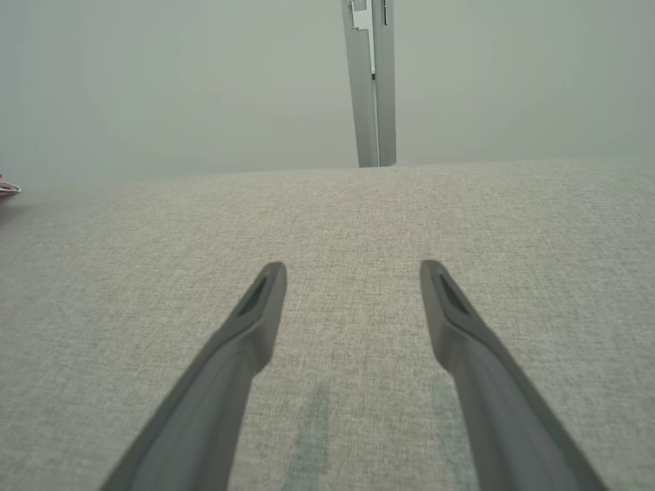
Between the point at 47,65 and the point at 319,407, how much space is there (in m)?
0.774

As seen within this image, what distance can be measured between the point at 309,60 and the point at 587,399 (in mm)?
523

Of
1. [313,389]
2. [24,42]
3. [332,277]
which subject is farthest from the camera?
[24,42]

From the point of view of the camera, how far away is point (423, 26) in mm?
447

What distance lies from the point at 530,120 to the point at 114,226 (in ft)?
1.758

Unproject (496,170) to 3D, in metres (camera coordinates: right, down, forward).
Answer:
(0.142, -0.063, 0.275)

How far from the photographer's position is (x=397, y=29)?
0.456 meters

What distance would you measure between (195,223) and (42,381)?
0.134 meters

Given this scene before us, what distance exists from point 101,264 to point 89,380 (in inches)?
3.88

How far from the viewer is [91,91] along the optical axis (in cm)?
59.9

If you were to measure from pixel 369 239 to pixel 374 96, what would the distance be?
0.371 m

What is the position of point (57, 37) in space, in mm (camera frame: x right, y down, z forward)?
(-456, -351, 557)

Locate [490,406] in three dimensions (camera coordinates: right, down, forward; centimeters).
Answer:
(3.2, 3.2, 6.4)

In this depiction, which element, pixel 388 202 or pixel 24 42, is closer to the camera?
pixel 388 202

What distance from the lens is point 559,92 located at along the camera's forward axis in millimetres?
447

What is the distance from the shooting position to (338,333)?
15.5 cm

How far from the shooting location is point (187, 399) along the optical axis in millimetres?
65

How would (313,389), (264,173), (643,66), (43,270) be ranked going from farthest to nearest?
(643,66)
(264,173)
(43,270)
(313,389)

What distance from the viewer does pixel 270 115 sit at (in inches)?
21.90

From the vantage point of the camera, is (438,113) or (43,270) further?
(438,113)

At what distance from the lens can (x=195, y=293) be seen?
19.1 cm

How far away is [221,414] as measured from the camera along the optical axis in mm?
66
